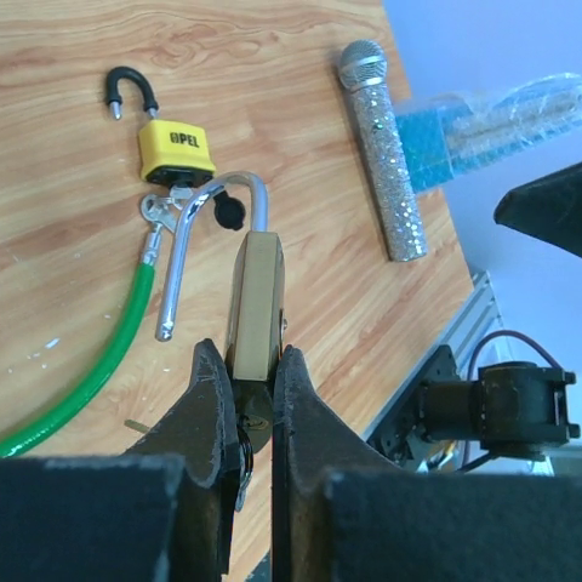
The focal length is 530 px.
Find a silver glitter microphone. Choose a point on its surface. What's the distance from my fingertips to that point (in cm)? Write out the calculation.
Where the fingertips would meet: at (257, 357), depth ≈ 14.9 cm
Silver glitter microphone: at (361, 61), depth ≈ 52.5 cm
Ahead = object depth - fingertip depth = 52.5 - 14.9 = 37.6 cm
Right of the fingertips ≈ 10.1 cm
Down from the fingertips ≈ -25.3 cm
Straight-line distance = √(ahead² + right² + down²) = √(37.6² + 10.1² + (-25.3)²) = 46.4 cm
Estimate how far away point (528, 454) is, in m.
0.47
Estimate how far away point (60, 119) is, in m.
0.31
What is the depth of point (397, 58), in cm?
67.7
